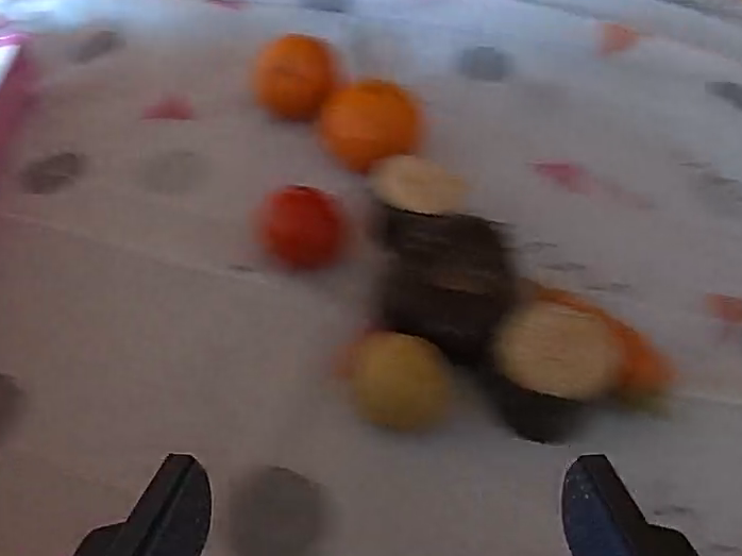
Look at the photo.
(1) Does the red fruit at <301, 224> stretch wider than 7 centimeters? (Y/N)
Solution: N.
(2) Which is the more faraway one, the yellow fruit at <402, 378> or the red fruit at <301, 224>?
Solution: The red fruit.
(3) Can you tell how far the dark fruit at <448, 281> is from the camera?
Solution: About 19.7 centimeters.
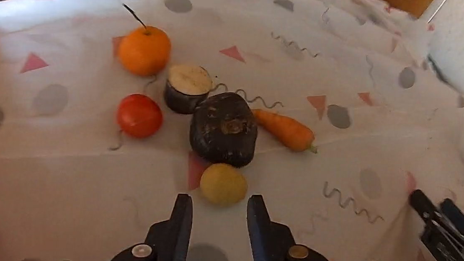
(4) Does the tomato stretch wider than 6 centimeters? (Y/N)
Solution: N.
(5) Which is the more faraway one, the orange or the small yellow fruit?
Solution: The orange.
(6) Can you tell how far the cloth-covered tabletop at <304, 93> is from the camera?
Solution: About 23.4 centimeters.
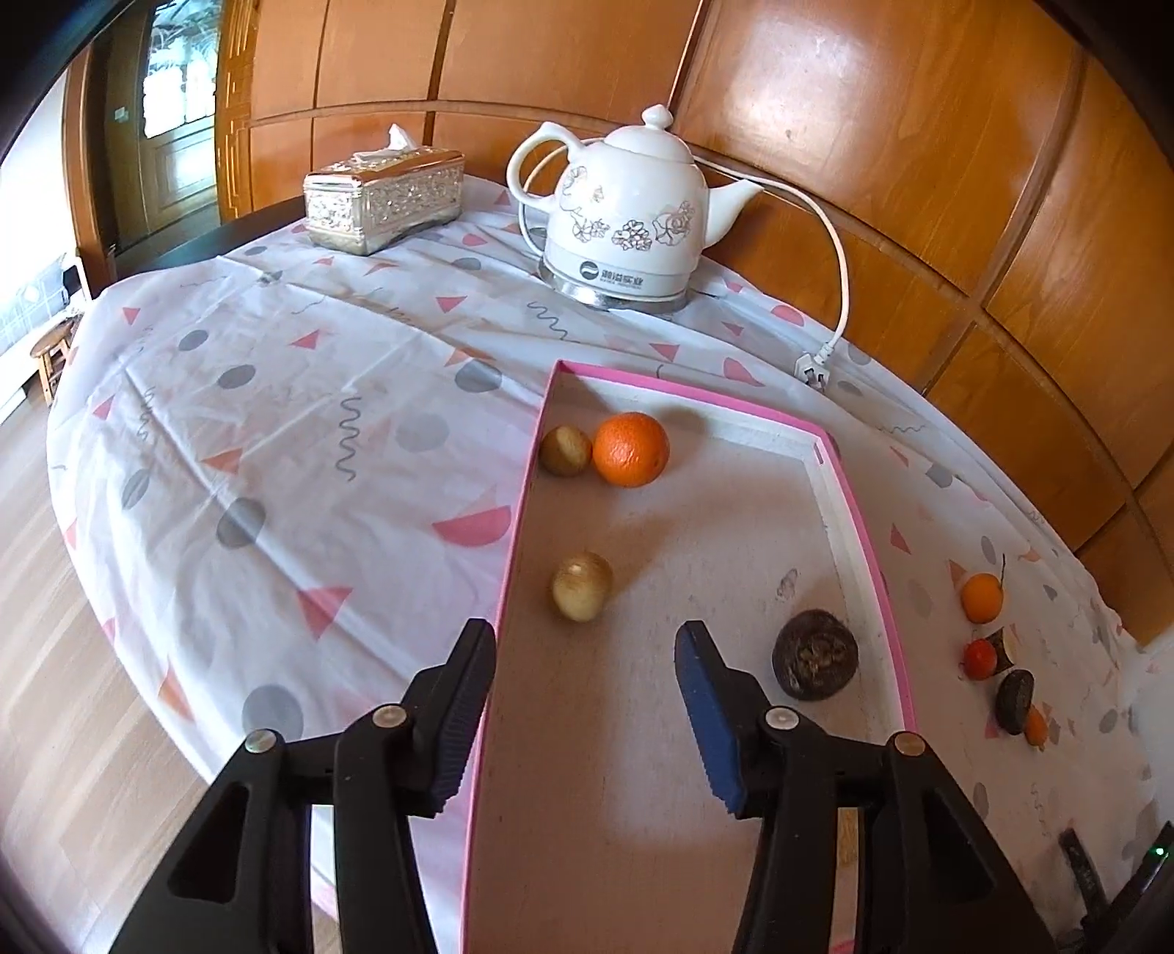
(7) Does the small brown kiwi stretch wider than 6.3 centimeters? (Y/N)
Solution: N.
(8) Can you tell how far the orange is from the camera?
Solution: About 21.3 centimeters.
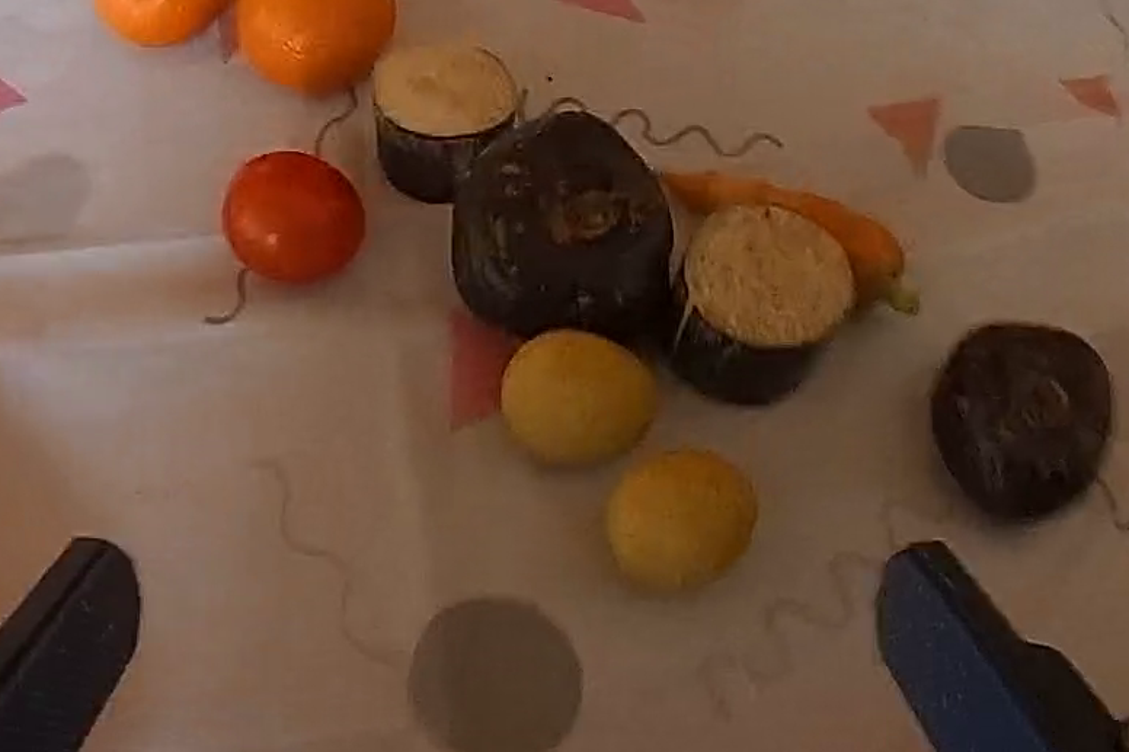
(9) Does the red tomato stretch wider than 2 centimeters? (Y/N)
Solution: Y.
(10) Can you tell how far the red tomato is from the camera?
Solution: About 17.8 centimeters.
